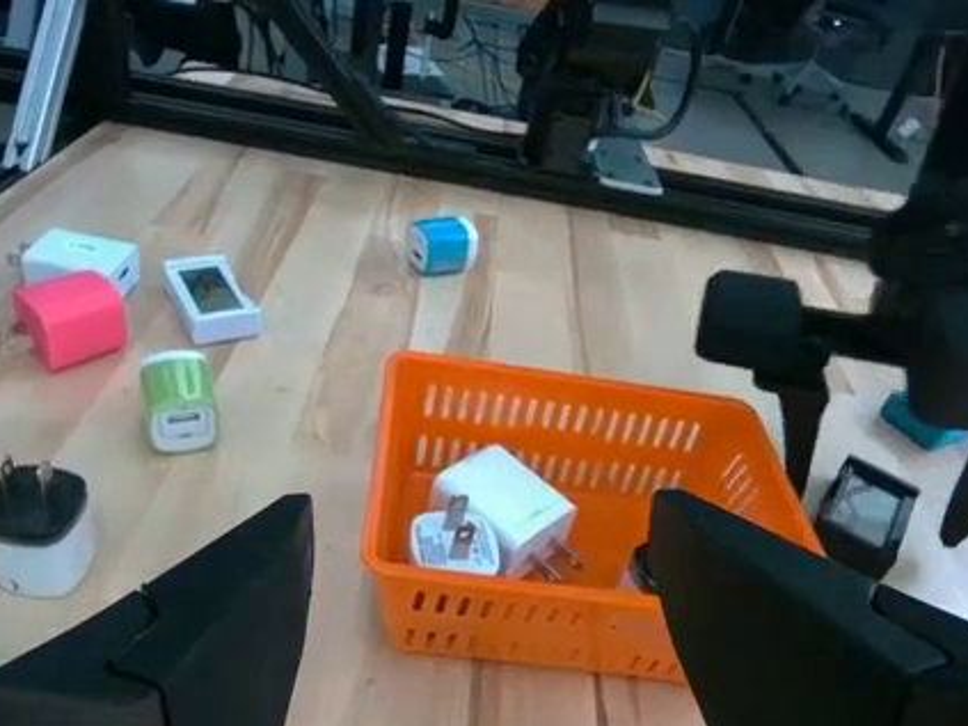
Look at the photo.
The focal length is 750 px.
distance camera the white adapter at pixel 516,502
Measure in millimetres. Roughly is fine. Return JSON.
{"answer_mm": 287}
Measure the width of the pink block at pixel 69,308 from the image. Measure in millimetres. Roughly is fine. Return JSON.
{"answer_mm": 42}
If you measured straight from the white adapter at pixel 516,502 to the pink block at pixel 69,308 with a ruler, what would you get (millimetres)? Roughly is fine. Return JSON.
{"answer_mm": 218}
